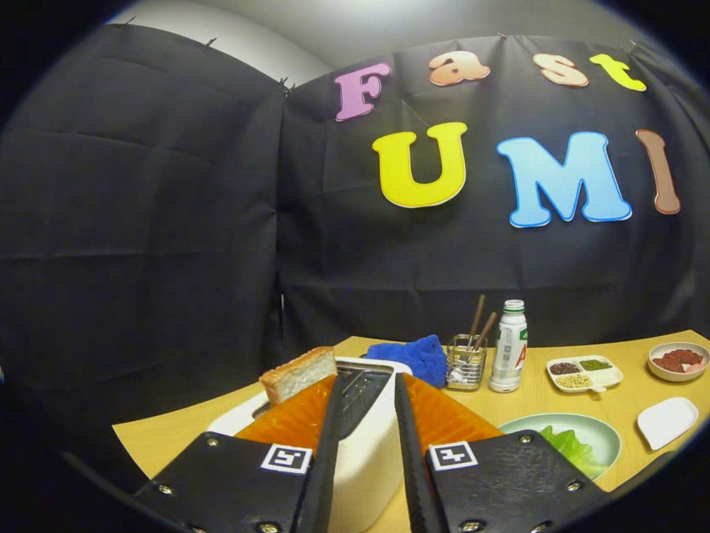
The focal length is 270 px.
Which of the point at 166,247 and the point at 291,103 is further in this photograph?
the point at 291,103

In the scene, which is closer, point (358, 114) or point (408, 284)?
point (408, 284)

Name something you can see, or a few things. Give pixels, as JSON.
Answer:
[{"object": "bench", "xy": [705, 388]}]

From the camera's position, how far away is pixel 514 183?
0.633 m

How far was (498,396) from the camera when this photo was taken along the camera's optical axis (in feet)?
1.316

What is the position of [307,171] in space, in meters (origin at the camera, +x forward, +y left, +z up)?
(1.007, 0.189, 0.428)

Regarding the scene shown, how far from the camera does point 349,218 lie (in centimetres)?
91.5

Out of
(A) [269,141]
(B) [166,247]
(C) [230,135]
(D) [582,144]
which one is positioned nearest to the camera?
(D) [582,144]

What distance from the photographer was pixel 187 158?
0.726 m

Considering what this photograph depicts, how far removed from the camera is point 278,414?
9.6 cm

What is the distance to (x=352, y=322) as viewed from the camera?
0.916 metres

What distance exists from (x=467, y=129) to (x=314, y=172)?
23.18 inches

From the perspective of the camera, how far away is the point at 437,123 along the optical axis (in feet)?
2.477

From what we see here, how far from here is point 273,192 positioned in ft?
3.515

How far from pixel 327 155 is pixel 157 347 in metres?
0.973

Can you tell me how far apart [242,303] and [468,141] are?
992 millimetres

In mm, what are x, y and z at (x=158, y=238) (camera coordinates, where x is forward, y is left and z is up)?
(671, 599, 97)

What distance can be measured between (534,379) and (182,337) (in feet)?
3.191
